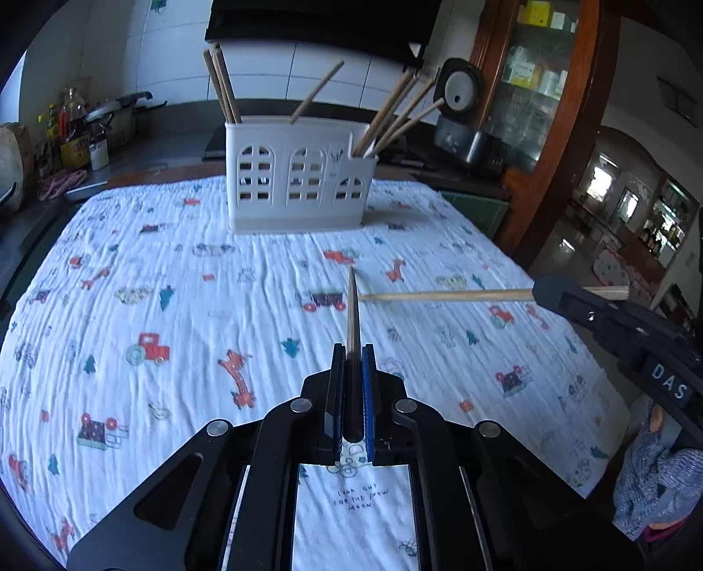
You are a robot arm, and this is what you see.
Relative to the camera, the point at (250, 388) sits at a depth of 18.3 centimeters.
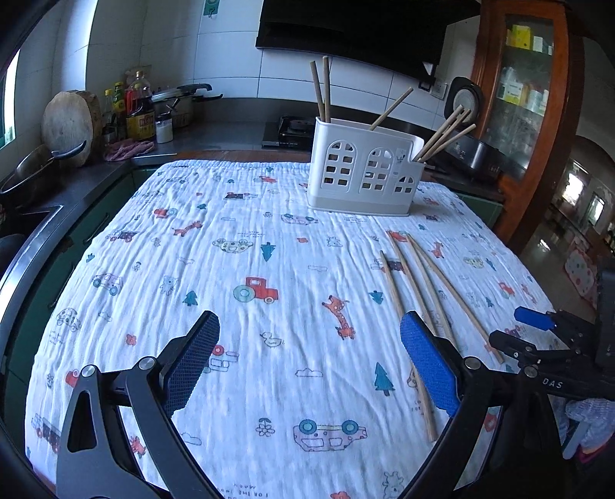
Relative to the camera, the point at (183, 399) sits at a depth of 6.5 centimeters.
